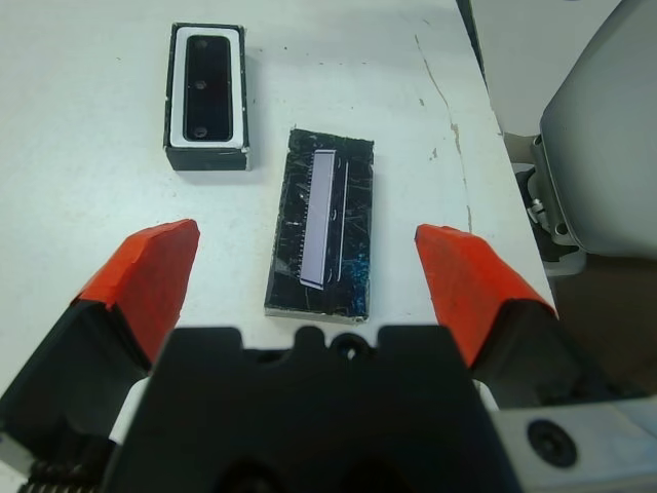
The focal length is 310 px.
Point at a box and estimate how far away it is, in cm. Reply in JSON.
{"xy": [176, 97], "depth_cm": 18.7}
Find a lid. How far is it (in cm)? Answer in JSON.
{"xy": [319, 230], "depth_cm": 16.7}
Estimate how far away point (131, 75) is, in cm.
21.7
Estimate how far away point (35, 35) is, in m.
0.219
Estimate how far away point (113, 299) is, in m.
0.073
